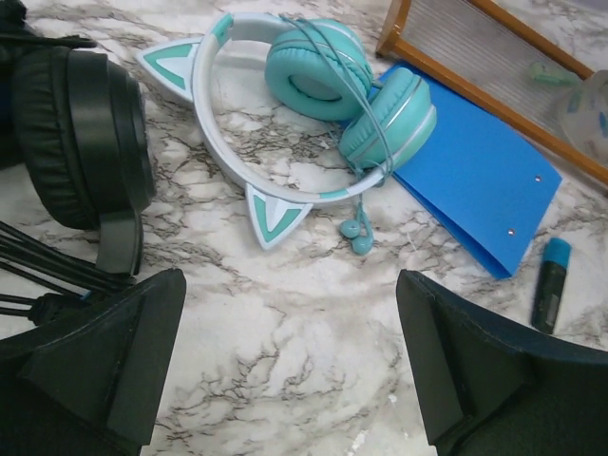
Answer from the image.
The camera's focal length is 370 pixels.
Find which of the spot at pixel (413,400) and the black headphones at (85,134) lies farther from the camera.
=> The spot at pixel (413,400)
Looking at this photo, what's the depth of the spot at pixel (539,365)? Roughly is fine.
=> 6 cm
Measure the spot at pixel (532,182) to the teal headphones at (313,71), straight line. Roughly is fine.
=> 28 cm
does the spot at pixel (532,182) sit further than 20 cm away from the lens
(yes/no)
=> Yes
